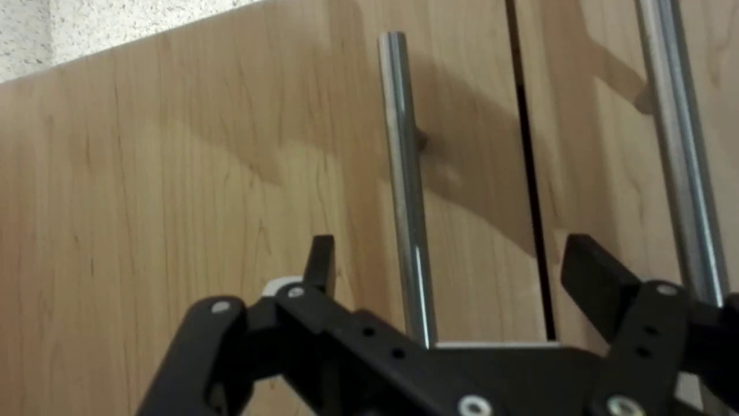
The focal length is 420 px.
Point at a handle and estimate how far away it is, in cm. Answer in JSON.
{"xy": [407, 190], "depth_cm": 16.2}
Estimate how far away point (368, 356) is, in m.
0.084
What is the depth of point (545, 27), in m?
0.178
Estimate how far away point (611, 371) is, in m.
0.077
